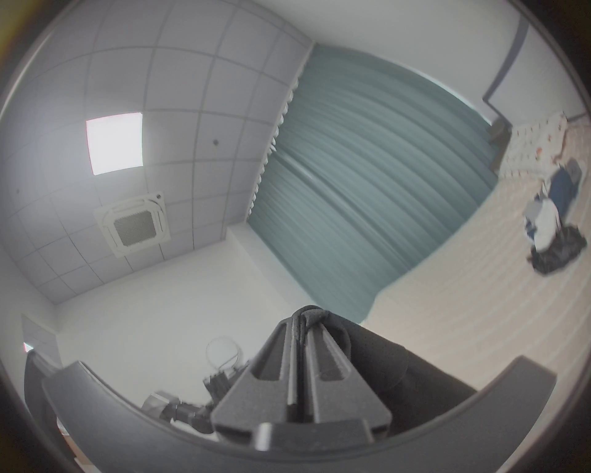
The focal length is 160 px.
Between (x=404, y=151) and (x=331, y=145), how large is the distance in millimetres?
840

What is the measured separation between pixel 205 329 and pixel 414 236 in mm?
3070

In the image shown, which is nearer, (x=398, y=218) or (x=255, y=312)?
(x=398, y=218)

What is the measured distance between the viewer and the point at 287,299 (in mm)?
2590

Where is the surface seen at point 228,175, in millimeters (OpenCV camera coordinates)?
(-1015, -946, 2258)

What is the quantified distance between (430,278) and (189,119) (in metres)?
2.635

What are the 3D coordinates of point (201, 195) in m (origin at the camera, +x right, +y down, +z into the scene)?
(-1.411, -0.617, 2.155)

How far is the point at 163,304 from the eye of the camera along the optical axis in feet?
6.514

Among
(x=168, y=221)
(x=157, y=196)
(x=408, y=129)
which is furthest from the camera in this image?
(x=168, y=221)

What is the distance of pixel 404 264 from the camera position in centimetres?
160.5

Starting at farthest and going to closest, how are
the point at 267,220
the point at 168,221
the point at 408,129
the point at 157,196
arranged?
the point at 267,220, the point at 168,221, the point at 157,196, the point at 408,129

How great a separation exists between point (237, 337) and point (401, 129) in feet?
11.264

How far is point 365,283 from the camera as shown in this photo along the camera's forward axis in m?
1.994

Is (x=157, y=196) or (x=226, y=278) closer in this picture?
(x=157, y=196)

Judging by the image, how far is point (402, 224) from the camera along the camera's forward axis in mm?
1519

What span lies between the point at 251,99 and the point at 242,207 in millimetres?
1906

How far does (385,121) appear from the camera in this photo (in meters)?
1.294

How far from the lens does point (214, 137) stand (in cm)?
165.9

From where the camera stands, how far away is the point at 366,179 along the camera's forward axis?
1.634m

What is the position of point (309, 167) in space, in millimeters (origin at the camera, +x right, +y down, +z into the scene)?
(201, -924, 2047)

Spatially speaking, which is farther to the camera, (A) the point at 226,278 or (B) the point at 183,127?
(A) the point at 226,278

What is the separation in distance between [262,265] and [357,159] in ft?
7.361

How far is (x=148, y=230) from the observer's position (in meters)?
1.804
